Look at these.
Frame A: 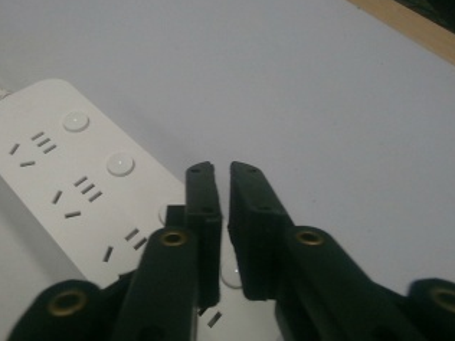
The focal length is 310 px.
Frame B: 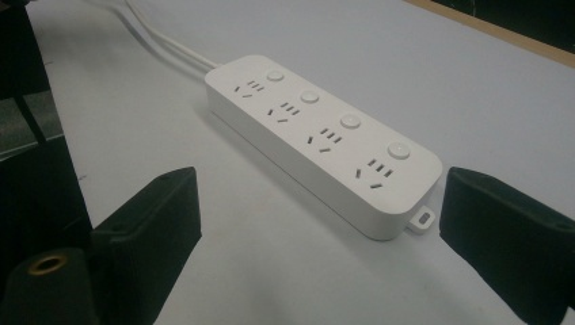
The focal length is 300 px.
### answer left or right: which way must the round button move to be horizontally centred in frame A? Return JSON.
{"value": "right"}

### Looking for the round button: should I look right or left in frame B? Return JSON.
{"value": "right"}

